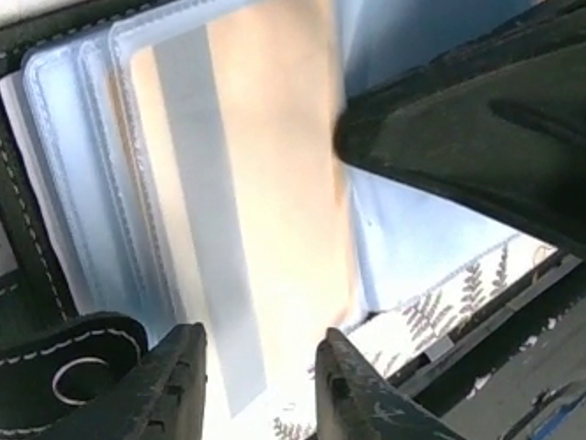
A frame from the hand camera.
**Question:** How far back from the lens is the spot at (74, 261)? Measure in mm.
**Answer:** about 137 millimeters

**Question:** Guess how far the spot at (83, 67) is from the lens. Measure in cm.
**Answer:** about 12.6 centimeters

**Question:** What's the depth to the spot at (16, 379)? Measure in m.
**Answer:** about 0.117 meters

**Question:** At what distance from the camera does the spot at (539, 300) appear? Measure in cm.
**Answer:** about 31.5 centimeters

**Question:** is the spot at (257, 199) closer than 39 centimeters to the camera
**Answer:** yes

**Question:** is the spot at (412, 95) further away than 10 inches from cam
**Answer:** no

